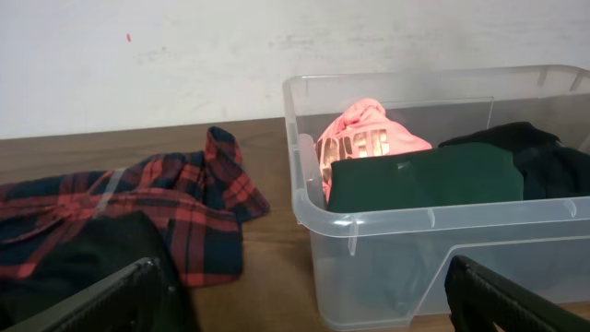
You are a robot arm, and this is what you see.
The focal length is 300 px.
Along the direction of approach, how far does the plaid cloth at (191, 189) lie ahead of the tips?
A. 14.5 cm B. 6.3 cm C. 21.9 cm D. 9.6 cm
C
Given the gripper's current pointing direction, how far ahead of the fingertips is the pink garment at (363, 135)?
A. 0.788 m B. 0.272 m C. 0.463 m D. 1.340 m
B
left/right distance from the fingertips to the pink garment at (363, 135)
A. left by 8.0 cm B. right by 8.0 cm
B
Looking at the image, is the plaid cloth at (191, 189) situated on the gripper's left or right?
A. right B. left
B
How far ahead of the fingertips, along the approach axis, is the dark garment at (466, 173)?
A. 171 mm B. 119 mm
A
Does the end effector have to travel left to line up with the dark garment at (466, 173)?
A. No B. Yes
A
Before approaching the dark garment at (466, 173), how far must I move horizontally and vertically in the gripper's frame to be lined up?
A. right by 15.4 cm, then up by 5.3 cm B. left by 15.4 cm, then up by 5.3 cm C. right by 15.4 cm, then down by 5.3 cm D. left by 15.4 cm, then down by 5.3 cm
C
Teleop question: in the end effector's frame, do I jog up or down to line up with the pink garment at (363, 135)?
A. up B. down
B
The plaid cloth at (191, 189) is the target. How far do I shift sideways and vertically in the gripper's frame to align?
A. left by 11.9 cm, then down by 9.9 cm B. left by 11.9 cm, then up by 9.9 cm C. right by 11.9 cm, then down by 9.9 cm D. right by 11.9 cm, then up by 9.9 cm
A
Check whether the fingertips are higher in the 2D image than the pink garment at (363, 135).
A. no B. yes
A
